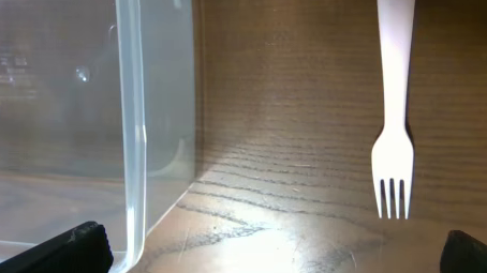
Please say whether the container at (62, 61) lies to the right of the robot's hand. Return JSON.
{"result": false}
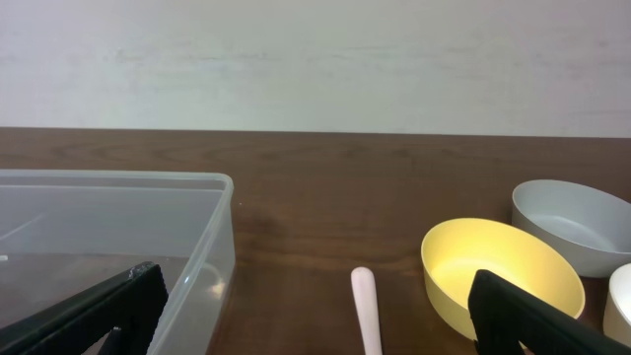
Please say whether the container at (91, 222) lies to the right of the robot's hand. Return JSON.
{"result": false}
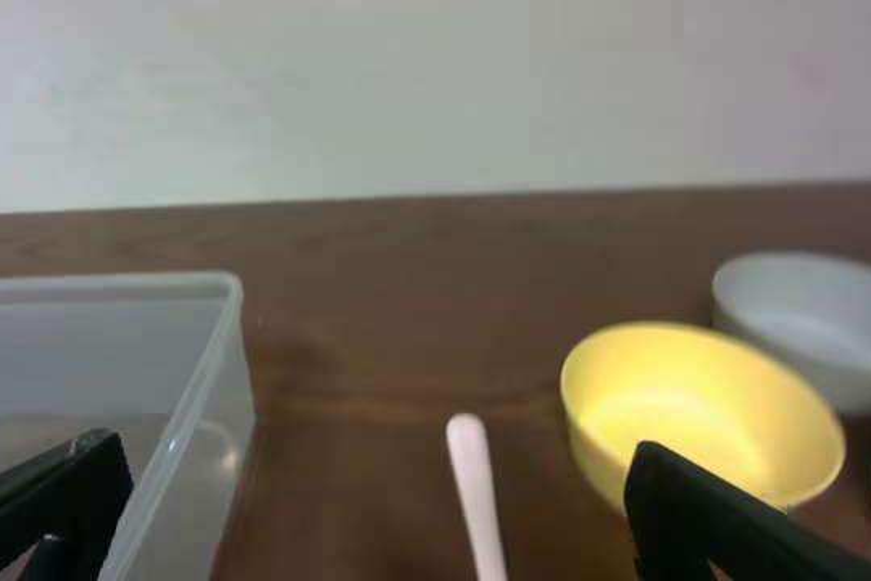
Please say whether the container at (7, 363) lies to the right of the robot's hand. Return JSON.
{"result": false}
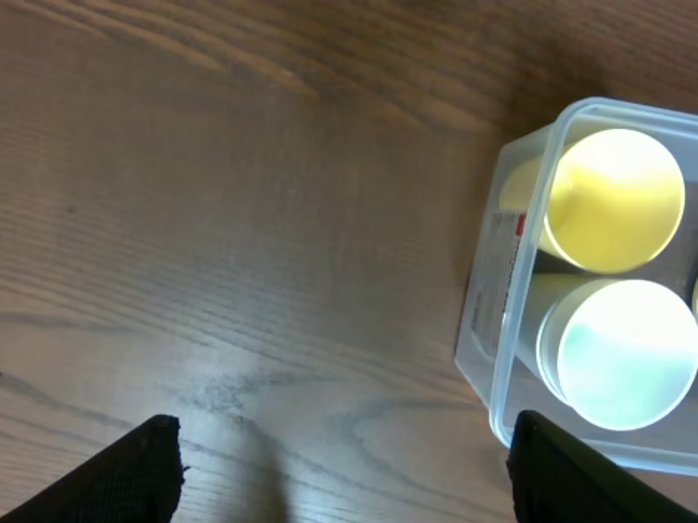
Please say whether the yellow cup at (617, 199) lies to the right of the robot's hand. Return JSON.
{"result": true}
